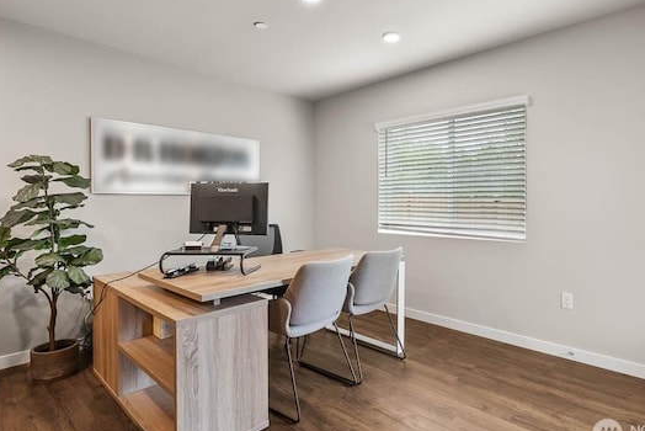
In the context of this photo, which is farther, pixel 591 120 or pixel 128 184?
pixel 128 184

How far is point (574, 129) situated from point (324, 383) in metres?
2.48

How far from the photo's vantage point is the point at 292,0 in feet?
7.72

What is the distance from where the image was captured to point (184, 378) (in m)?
1.67

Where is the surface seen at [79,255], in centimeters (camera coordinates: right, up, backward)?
(-162, -26, -262)

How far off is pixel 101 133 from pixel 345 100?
2.44m

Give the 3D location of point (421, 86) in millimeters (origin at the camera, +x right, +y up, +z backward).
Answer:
(964, 1245, -3496)

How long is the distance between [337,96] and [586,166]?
2.73m

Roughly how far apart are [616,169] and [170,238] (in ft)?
11.9

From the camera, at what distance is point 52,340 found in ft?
8.79

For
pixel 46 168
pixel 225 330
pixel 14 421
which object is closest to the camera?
pixel 225 330

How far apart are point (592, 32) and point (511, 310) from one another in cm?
214

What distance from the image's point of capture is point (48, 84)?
9.59 feet

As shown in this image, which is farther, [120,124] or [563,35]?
[120,124]

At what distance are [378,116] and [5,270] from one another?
3263 millimetres

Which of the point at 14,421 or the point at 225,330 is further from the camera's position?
the point at 14,421

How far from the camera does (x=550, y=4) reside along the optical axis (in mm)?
2261

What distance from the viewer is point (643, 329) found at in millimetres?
2294

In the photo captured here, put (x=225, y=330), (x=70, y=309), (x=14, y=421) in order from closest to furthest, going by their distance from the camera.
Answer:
(x=225, y=330) < (x=14, y=421) < (x=70, y=309)

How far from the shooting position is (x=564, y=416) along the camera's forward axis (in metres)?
1.93

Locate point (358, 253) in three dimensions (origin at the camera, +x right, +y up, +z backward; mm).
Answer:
(314, -313, -3110)

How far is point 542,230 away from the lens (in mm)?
2748

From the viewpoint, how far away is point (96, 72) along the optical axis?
123 inches
